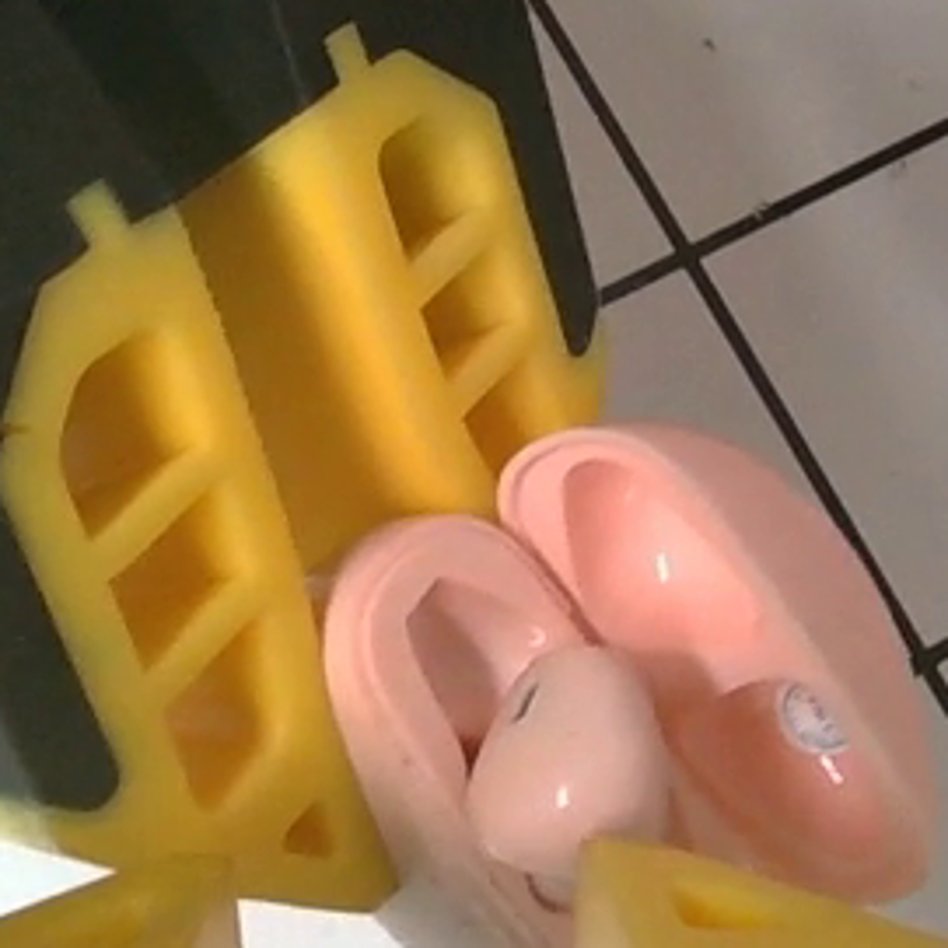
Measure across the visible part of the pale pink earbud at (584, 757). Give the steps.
Physical span ≈ 1.7 cm
Opposite edges: (477, 834), (651, 711)
Apparent span = sqrt((651 - 477)^2 + (834 - 711)^2) = 213 px
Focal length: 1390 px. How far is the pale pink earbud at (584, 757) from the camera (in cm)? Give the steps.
Distance = focal length * physical span / apparent span = 1390 * 1.7 / 213 = 11.1 cm
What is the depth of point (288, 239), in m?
0.105
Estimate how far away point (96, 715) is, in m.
0.091
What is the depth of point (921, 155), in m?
0.317
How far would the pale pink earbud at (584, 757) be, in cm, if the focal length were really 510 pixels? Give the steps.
Distance = focal length * physical span / apparent span = 510 * 1.7 / 213 = 4.1 cm
